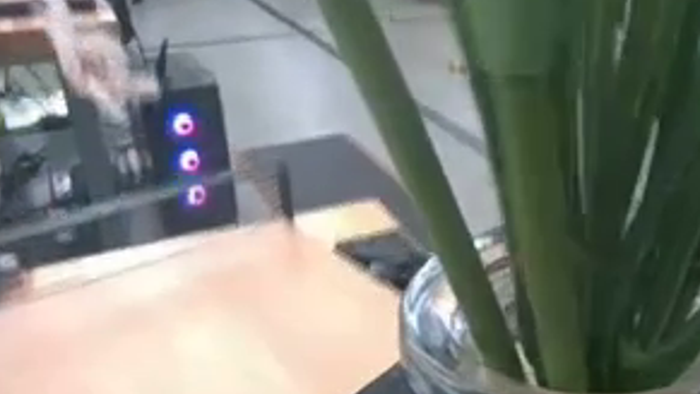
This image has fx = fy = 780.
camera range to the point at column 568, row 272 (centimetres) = 8
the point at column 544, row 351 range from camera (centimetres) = 8
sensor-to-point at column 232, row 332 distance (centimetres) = 34
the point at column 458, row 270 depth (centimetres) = 8
